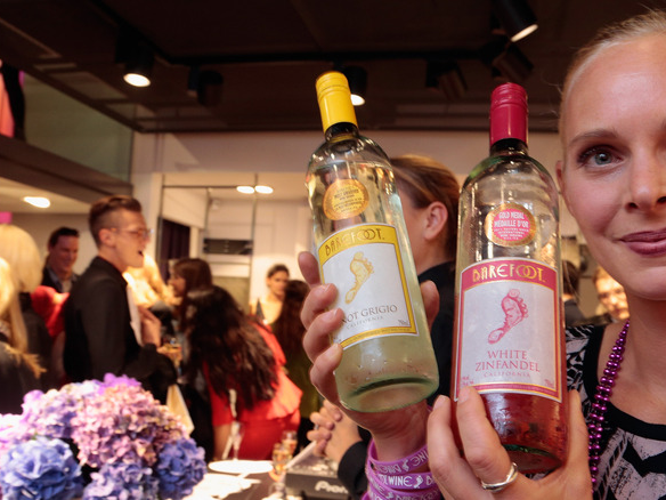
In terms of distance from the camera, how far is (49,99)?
5.00 m

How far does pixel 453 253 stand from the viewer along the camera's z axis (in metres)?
1.52

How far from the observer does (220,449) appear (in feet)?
9.65

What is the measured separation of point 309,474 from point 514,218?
1395mm

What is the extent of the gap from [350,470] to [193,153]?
203 inches

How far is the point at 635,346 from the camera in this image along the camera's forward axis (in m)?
0.74

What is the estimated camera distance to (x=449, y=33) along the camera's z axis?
366cm

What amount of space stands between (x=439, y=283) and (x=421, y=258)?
93mm

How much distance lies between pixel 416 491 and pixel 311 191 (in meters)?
0.36

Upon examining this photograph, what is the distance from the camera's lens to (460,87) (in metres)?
3.96

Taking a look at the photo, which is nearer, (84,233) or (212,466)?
(212,466)

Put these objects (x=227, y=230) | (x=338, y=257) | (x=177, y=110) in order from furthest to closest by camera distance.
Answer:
(x=227, y=230), (x=177, y=110), (x=338, y=257)

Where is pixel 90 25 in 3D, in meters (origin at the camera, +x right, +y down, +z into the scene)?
(-1.50, -1.39, 3.87)

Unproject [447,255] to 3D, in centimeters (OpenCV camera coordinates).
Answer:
(29, 1, 151)

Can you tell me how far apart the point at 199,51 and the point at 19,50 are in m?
1.26

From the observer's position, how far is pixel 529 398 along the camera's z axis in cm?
51

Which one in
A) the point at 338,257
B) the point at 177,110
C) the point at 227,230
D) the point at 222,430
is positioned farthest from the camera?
the point at 227,230

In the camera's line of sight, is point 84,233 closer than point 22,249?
No

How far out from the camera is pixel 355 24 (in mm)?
3646

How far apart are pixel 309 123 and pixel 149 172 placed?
5.59 ft

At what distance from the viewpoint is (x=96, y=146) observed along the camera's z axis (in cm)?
561

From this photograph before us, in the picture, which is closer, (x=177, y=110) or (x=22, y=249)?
(x=22, y=249)

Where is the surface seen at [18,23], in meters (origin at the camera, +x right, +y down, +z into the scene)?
(-1.94, -1.40, 3.89)
